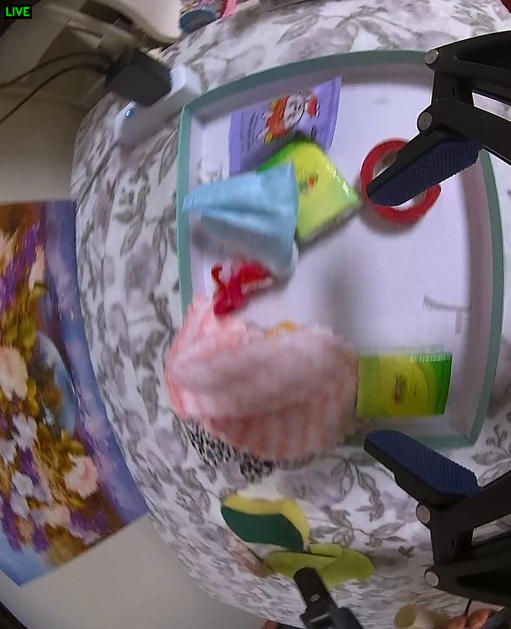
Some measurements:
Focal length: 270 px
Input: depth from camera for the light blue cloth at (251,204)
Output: Approx. 0.147m
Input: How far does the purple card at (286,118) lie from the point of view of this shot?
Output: Approx. 0.149m
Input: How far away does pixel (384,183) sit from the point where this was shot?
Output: Approx. 0.082m
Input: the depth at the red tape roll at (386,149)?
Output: Approx. 0.137m
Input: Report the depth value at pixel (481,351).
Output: Approx. 0.141m
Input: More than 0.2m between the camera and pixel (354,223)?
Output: No
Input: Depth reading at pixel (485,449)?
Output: Approx. 0.143m
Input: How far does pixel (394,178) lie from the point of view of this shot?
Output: Approx. 0.076m
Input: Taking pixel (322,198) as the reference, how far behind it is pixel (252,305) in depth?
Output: Approx. 0.063m
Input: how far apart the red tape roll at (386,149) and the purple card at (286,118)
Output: Approx. 0.070m
